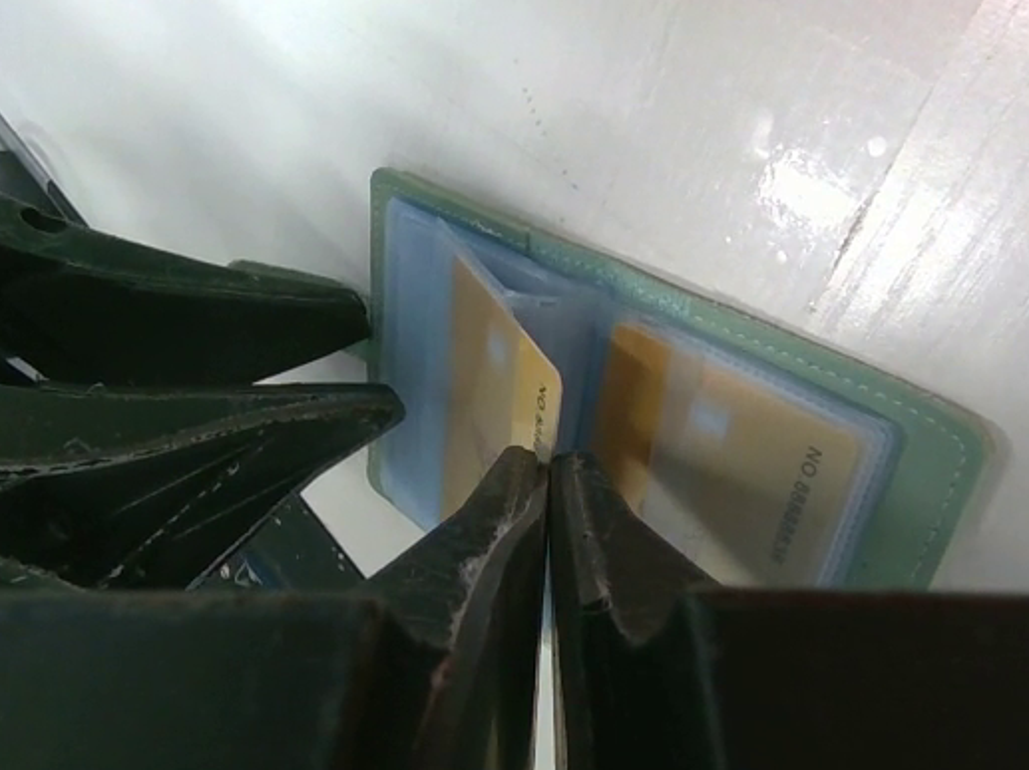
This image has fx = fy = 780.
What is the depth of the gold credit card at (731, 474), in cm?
16.2
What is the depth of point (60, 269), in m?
0.173
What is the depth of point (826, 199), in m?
0.131
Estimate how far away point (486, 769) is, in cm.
6.2
